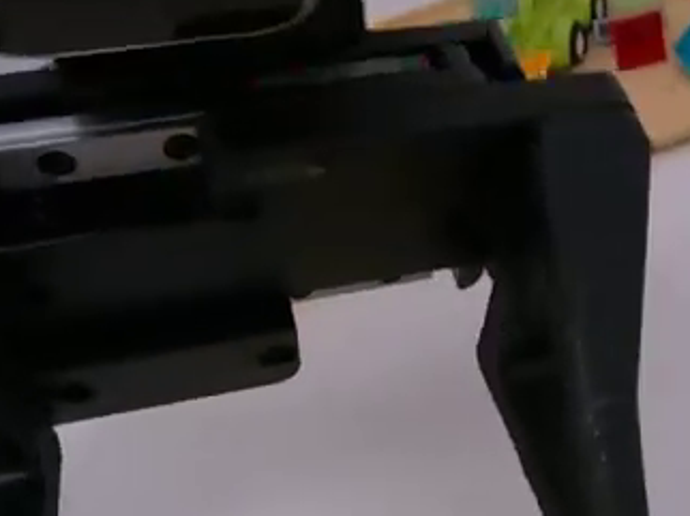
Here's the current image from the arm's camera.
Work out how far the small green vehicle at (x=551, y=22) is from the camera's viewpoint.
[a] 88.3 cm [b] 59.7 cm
[b] 59.7 cm
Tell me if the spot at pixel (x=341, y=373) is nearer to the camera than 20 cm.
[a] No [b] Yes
[a] No
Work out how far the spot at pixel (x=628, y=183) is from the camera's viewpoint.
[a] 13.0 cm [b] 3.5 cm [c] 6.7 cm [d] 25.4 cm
[a] 13.0 cm
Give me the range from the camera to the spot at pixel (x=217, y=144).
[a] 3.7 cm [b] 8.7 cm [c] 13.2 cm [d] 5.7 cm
[c] 13.2 cm
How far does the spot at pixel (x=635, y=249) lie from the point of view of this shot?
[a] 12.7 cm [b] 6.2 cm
[a] 12.7 cm
